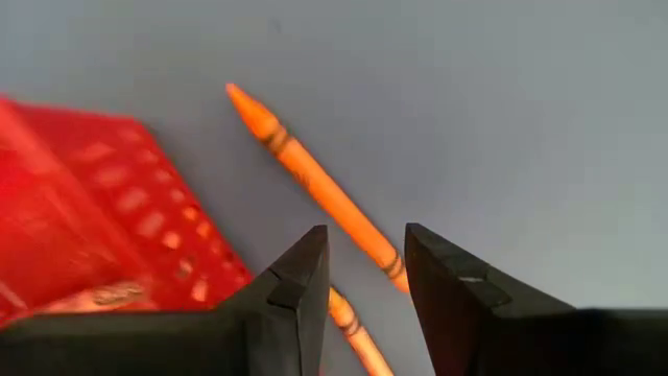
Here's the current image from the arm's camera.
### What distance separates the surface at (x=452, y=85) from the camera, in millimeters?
Roughly 104 millimeters from the viewpoint.

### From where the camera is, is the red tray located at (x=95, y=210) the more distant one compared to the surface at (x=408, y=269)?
no

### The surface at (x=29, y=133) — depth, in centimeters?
That's 6.2 centimeters.

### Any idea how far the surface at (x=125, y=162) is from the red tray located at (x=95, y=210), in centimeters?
I get 2.3 centimeters.

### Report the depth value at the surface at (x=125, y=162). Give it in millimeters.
87 millimeters from the camera.

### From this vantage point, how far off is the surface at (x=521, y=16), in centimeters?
Its depth is about 9.7 centimeters.

